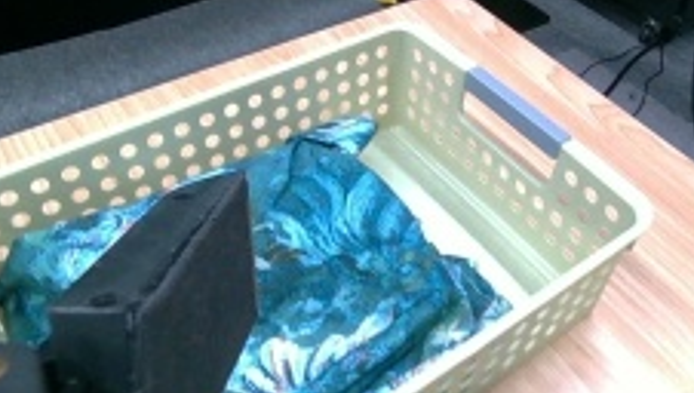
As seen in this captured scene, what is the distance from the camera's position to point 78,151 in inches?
13.91

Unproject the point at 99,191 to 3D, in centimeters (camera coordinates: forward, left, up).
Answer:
(37.4, 13.0, 0.3)

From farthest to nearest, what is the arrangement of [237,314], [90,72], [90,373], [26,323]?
[90,72]
[26,323]
[237,314]
[90,373]

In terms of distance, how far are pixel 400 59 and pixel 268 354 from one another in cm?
20.7

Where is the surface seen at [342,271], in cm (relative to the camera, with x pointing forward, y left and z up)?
(33.5, 0.1, -3.7)

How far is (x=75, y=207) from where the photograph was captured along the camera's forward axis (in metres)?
0.373

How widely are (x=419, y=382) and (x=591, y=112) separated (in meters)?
0.307

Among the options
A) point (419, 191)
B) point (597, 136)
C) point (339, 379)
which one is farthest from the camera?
point (597, 136)

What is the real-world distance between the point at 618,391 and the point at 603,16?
1.625m

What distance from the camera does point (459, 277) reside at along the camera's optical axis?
1.157 ft

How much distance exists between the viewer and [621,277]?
1.262ft

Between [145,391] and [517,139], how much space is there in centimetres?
41.1

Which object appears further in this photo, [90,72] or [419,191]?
[90,72]

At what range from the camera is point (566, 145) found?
34.5 centimetres

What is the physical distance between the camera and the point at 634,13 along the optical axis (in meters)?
1.654

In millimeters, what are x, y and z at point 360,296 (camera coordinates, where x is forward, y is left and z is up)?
(335, -8, -49)

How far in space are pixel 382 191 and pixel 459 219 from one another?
8.3cm

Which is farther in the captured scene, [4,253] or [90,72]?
[90,72]

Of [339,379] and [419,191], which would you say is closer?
[339,379]

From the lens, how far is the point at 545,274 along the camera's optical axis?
1.267ft

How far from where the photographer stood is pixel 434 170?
1.464 ft

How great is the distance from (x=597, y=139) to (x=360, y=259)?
0.228 meters

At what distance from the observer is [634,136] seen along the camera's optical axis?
467 mm
